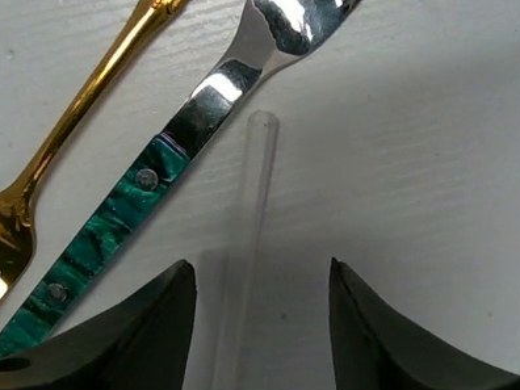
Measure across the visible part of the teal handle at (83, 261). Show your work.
Physical span ~ 1.2 cm
Edges: (66, 248), (98, 273)
Apparent span = sqrt((98 - 66)**2 + (273 - 248)**2) = 41 px
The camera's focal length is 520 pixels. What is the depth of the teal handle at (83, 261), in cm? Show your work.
Distance from the camera = focal length * physical span / apparent span = 520 * 1.2 / 41 = 15.2 cm
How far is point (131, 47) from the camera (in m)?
0.14
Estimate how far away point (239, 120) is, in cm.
14.7
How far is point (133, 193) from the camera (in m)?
0.14
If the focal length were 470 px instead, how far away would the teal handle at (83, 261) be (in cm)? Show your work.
Distance from the camera = focal length * physical span / apparent span = 470 * 1.2 / 41 = 13.8 cm
